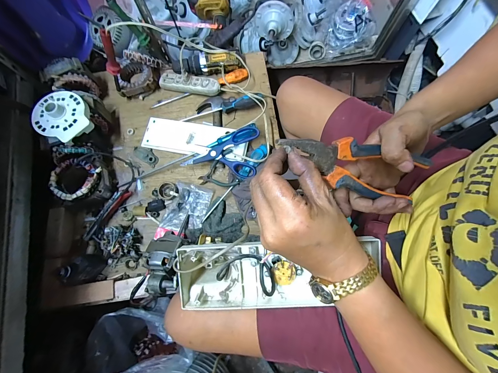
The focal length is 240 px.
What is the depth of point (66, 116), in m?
0.518
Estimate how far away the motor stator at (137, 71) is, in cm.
66.4
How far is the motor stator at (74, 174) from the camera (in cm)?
57.1
